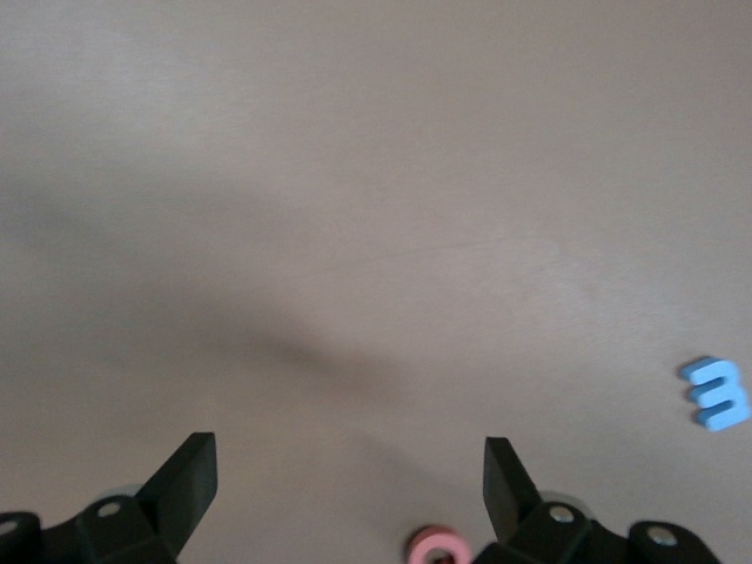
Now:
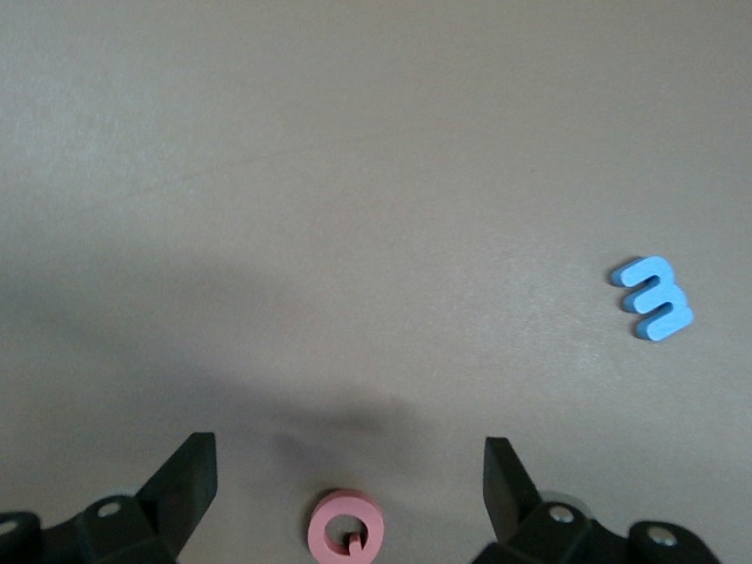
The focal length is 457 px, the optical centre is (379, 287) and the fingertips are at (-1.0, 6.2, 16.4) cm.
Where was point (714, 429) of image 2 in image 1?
out of view
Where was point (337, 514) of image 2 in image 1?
[433, 547]
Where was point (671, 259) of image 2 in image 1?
[740, 363]
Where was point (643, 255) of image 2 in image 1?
[713, 356]
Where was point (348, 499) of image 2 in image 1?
[441, 537]
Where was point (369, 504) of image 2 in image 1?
[458, 542]
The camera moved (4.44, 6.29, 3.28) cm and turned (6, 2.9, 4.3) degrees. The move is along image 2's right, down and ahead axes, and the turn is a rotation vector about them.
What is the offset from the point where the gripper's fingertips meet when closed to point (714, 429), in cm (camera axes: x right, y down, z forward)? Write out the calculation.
Same point in image 1: out of view, so can't triangulate
Estimated depth ≈ 21.2 cm
Right of the camera ≈ 15.7 cm
Down from the camera ≈ 6.7 cm
From the fingertips = (right, down, depth) - fingertips = (15.7, 6.7, 21.2) - (-1.0, 6.2, 16.4) = (16.7, 0.5, 4.8) cm
Between the fingers? no
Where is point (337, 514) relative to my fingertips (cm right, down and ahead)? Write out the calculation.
Same point in image 1: (433, 547)
Lens distortion: small
With the camera's turn undone = (433, 547) rotated by (-6, -2.9, -4.3) degrees = (435, 608)
Disparity in x = 435 - 337 = 98 px
Pixels from centre = 435 - 379 = 56 px
Depth = (focal length × move right - pixels from centre × move ahead) / disparity = (457 × 4.44 - 56 × 3.28) / 98 = (2029.08 - 183.68) / 98 = 1845.4 / 98 = 18.8 cm
Right of the camera = (x - centre x) × depth / focal length = (337 - 379) × 18.8 / 457 = -1.7 cm
Down from the camera = (y - centre y) × depth / focal length = (514 - 287) × 18.8 / 457 = 9.3 cm
From the fingertips = (right, down, depth) - fingertips = (-1.7, 9.3, 18.8) - (-1.0, 6.2, 16.4) = (-0.7, 3.1, 2.4) cm
Between the fingers? no
